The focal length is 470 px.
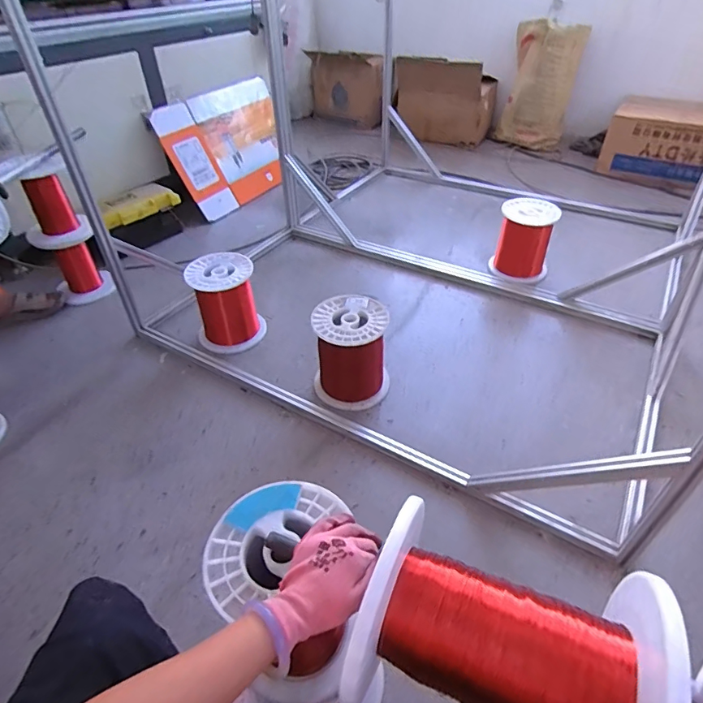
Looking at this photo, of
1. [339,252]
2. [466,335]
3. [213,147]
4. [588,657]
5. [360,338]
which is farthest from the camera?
[213,147]

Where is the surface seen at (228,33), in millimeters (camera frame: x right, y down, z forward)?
(-549, -1418, 2081)

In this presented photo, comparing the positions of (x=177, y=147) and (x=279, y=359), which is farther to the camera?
(x=177, y=147)

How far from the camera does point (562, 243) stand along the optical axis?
1.976m

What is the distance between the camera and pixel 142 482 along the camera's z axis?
1.096 meters

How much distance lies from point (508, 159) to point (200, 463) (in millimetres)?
2332

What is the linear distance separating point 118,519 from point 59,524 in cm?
12.2

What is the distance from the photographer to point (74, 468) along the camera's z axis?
1111 millimetres

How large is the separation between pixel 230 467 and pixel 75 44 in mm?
1416

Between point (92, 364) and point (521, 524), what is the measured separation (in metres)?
1.257

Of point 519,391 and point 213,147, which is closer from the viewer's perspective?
point 519,391

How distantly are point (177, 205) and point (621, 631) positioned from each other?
1976mm

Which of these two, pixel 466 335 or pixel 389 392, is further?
pixel 466 335

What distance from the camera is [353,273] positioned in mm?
1724

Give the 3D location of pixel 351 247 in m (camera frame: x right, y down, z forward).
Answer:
(0.002, -0.404, 1.821)

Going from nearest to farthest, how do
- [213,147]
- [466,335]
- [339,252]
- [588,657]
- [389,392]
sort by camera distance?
1. [588,657]
2. [389,392]
3. [466,335]
4. [339,252]
5. [213,147]

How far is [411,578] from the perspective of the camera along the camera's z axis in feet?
1.423

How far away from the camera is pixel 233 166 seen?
216.3cm

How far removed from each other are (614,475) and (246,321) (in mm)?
1039

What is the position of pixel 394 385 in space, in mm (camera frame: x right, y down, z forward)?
(120, 94, 1307)

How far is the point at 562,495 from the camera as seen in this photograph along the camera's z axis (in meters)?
1.028

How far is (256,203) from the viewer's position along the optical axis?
2203 mm

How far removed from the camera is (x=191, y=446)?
3.891 feet
